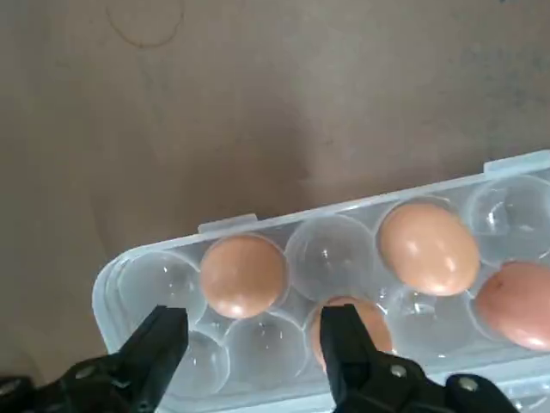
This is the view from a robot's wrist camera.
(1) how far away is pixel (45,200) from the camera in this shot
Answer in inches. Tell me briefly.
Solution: Roughly 8 inches.
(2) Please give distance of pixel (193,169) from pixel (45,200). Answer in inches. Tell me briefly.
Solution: Around 4 inches, point to point.
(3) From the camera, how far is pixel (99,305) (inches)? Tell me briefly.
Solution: I'd say 7 inches.
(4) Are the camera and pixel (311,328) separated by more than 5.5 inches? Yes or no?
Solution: yes
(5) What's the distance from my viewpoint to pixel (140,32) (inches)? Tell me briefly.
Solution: 7 inches from the camera.
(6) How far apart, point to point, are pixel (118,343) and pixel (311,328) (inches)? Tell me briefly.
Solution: Just about 4 inches.
